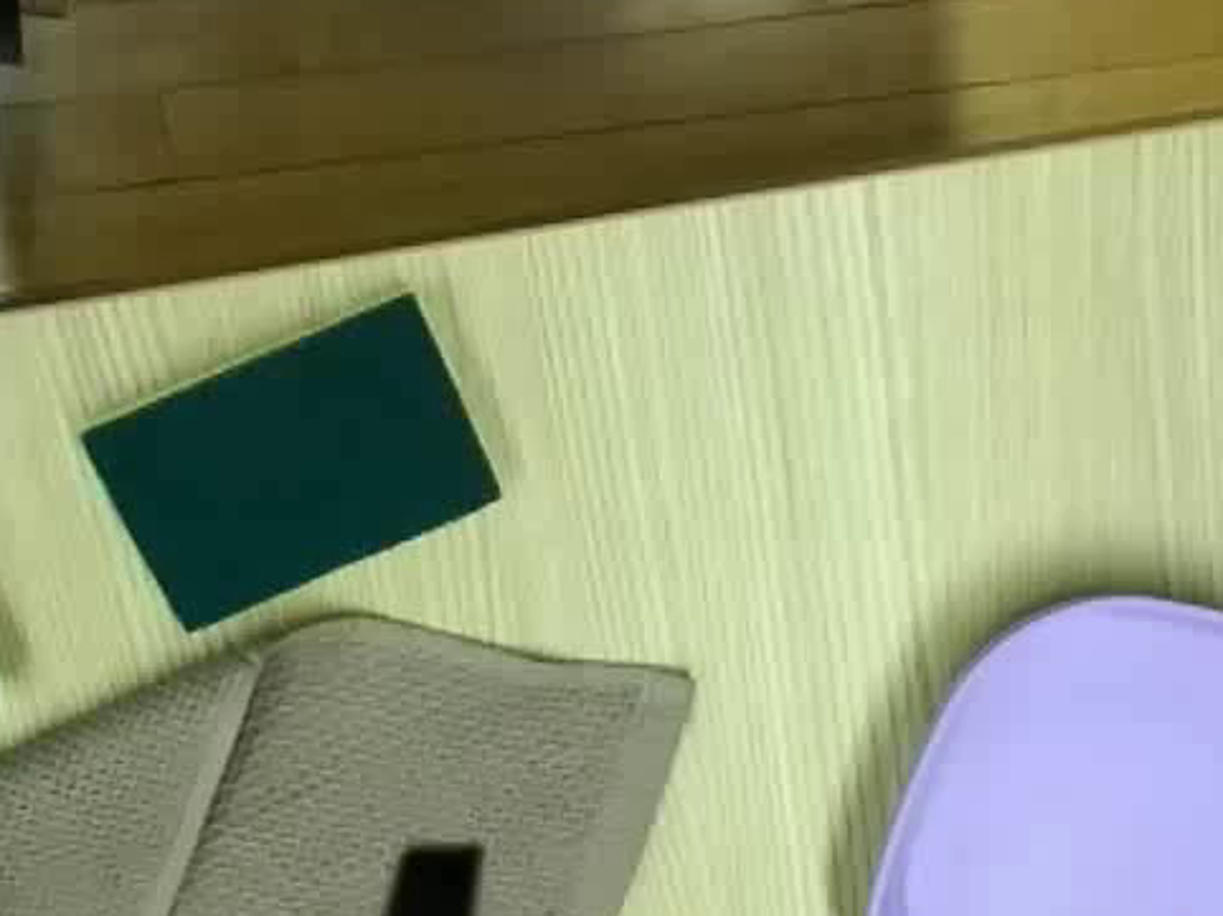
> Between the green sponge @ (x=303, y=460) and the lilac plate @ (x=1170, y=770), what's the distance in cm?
Approximately 32.1 cm
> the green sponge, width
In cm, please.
Approximately 6.9 cm
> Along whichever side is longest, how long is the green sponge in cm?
Approximately 10.8 cm
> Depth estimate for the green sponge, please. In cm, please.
Approximately 56.7 cm
